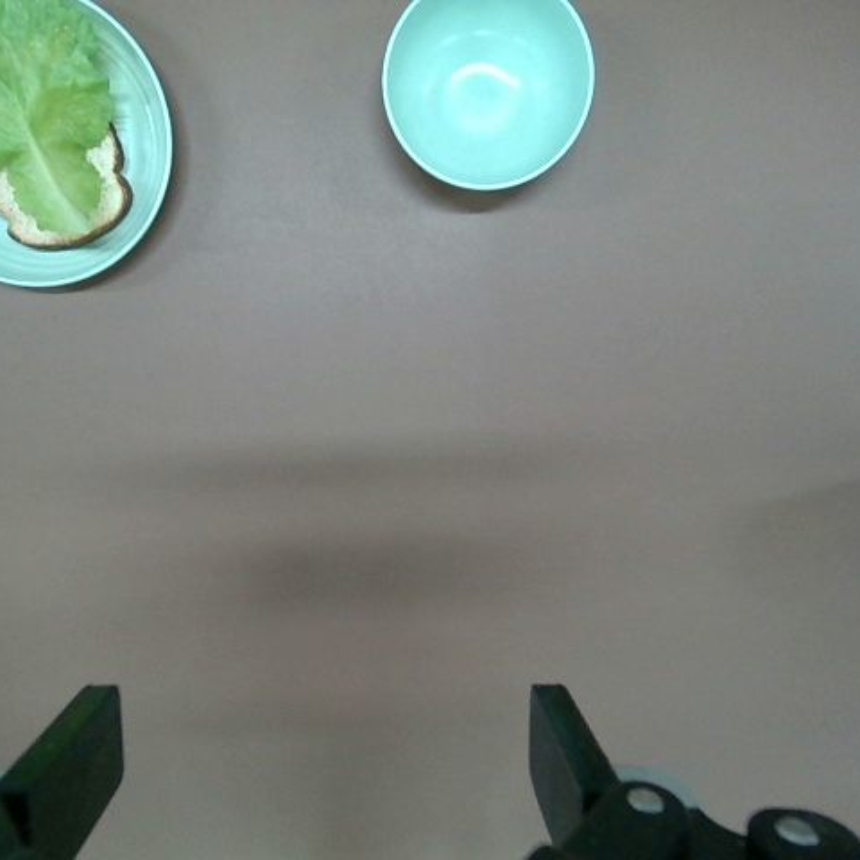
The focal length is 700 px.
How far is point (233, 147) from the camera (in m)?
0.497
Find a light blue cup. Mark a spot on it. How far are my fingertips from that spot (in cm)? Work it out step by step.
Where the fingertips would meet: at (327, 700), depth ≈ 16.4 cm
Light blue cup: at (486, 79), depth ≈ 48.0 cm
Ahead = object depth − fingertip depth = 48.0 − 16.4 = 31.6 cm
Right of the fingertips ≈ 9.1 cm
Down from the fingertips ≈ -31.1 cm
Distance = √(ahead² + right² + down²) = √(31.6² + 9.1² + (-31.1)²) = 45.3 cm
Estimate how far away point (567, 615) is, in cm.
56.4
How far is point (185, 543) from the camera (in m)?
0.551
